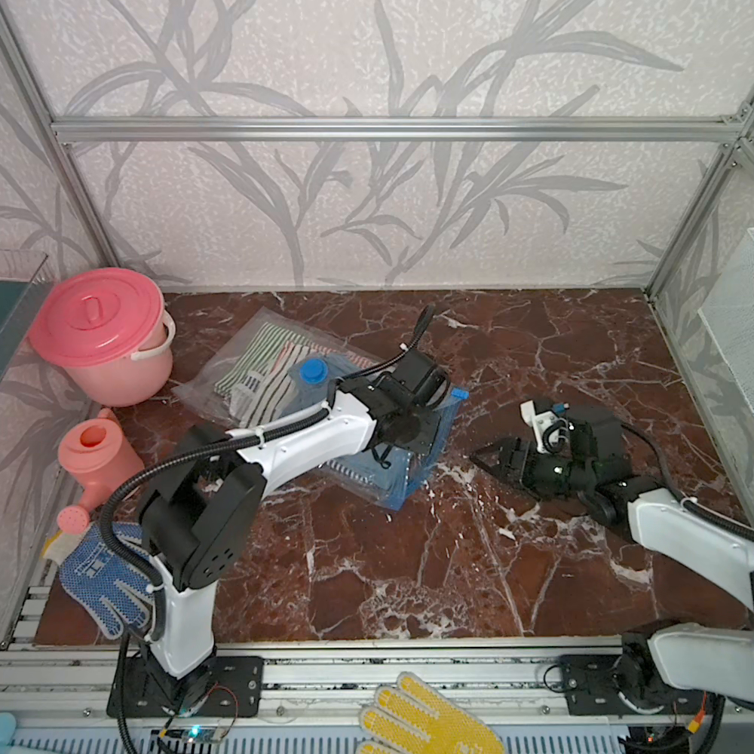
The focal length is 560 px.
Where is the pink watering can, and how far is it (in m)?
(99, 450), 0.856 m
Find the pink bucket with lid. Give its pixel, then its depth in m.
(111, 330), 0.914 m
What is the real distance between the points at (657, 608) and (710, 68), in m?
0.85
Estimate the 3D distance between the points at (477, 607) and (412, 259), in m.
0.70
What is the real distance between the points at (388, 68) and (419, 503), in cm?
71.5
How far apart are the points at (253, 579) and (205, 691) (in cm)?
17.6
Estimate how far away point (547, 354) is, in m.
1.12
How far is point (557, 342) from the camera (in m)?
1.14
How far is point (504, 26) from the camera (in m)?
0.86
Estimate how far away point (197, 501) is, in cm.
52.3
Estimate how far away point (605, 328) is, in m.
1.17
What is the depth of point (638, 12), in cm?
84.6
